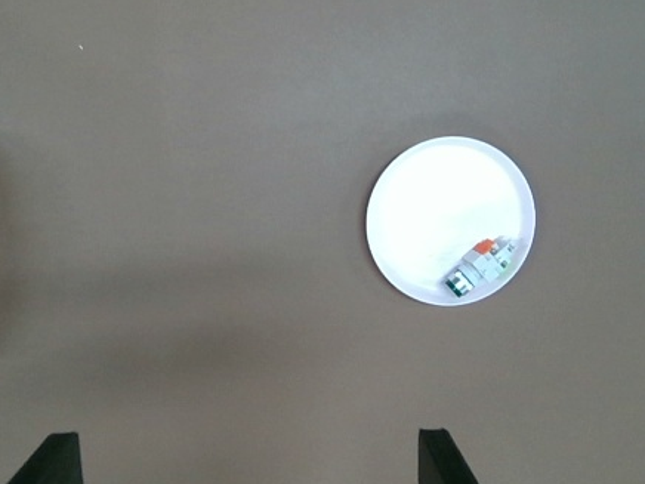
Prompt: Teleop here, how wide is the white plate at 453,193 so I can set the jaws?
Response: ~18.4 centimeters

